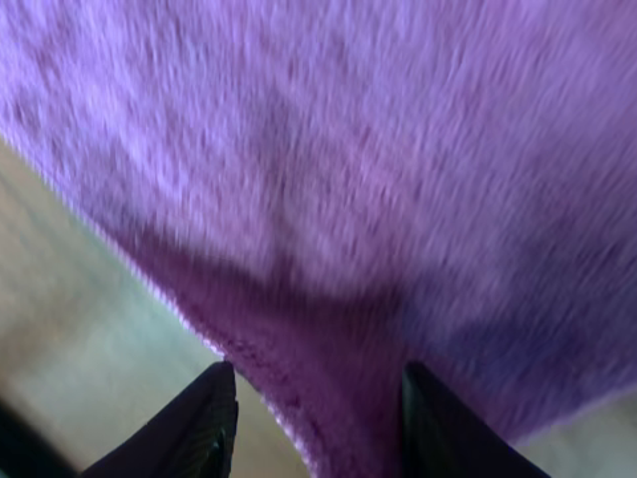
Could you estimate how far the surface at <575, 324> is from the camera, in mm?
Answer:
The z-distance from the camera to the surface at <575, 324> is 92 millimetres.
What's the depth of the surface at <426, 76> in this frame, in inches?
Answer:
The surface at <426, 76> is at a depth of 3.3 inches.
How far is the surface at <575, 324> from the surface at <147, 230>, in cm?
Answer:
The vector from the surface at <575, 324> to the surface at <147, 230> has a length of 11.0 centimetres.
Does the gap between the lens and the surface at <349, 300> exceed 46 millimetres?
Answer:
yes
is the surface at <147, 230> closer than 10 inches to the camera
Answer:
yes
